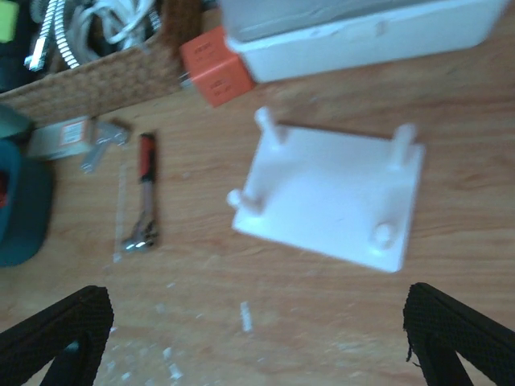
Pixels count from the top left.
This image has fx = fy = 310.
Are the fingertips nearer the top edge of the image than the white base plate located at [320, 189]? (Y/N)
N.
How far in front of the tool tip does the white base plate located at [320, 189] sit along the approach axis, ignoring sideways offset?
8.0 inches in the pointing direction.
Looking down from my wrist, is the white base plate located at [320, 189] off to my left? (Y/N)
N
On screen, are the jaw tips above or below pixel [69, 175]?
The jaw tips appear below pixel [69, 175] in the frame.
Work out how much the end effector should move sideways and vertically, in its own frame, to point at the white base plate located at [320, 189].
It's 2.3 inches to the right and 2.5 inches down.
